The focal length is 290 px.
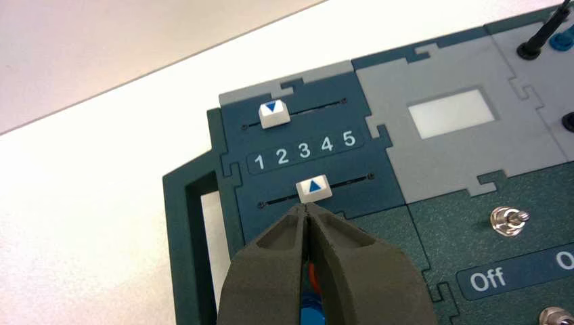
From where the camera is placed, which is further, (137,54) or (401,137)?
(137,54)

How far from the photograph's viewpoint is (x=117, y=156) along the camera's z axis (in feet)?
0.994

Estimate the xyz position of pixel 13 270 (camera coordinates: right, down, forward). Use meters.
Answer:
(-0.256, 0.101, 0.274)

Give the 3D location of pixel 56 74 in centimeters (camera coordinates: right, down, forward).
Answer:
(-23.2, -9.0, 29.4)

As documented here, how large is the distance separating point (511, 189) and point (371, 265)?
0.473 feet

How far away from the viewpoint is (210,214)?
0.891ft

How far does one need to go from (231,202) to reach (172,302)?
0.430 feet

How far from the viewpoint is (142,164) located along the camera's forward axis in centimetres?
29.6

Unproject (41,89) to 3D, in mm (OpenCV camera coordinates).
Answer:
(-253, -77, 301)

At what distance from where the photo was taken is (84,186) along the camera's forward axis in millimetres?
295

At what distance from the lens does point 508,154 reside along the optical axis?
17.7cm

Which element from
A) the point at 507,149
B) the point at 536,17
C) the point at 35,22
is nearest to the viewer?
the point at 507,149

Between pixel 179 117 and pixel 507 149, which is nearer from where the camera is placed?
pixel 507 149

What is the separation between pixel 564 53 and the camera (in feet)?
0.643

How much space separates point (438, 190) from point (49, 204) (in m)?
0.351

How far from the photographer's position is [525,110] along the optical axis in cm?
18.5

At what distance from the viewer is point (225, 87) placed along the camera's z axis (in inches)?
12.51

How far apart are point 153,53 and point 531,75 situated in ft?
1.102

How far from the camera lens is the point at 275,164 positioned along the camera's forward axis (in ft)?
0.624

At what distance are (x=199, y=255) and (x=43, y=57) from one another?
252mm

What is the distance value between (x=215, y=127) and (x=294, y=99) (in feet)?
0.191

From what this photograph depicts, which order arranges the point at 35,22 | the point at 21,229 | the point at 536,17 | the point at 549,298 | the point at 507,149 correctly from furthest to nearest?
the point at 21,229, the point at 35,22, the point at 536,17, the point at 507,149, the point at 549,298

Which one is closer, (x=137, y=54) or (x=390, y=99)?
(x=390, y=99)
